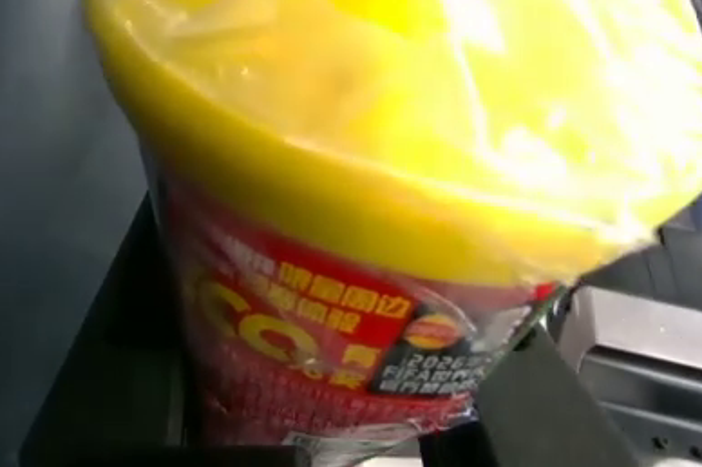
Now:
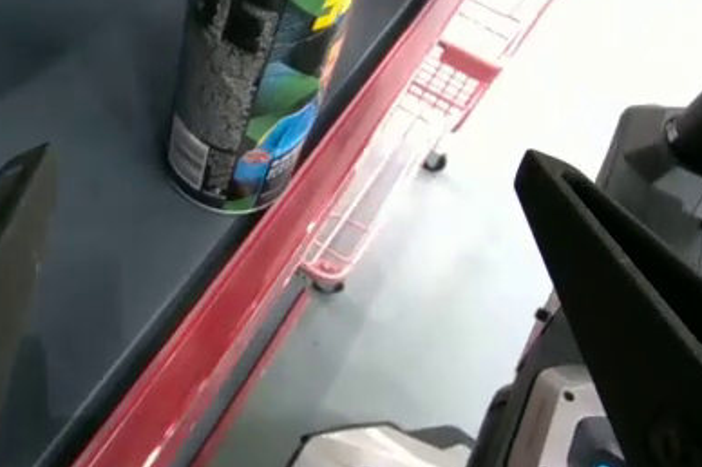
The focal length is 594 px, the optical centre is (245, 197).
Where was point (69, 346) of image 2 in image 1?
out of view
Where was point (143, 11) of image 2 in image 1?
[40, 279]
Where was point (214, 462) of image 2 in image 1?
out of view
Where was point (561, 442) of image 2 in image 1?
out of view
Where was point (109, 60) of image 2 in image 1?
[22, 393]
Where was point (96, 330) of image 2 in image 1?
out of view
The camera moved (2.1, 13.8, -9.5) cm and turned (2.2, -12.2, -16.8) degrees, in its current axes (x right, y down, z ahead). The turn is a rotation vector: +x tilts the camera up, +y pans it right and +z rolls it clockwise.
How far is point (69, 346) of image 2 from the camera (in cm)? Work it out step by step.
In image 1: out of view, so can't triangulate
Estimated depth ≈ 23.6 cm
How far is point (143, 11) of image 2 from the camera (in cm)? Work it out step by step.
In image 1: (40, 279)
Lens distortion: small
Without the rotation = (40, 279) rotated by (-2.2, 12.2, 16.8) degrees = (154, 255)
Disparity in y = 255 - 11 = 244 px
Pixels from centre = 255 - 197 = 58 px
Depth = (focal length * move down - pixels from centre * move ahead) / disparity = (594 * 13.8 - 58 * (-9.5)) / 244 = (8197.2 - (-551)) / 244 = 8748.2 / 244 = 35.9 cm
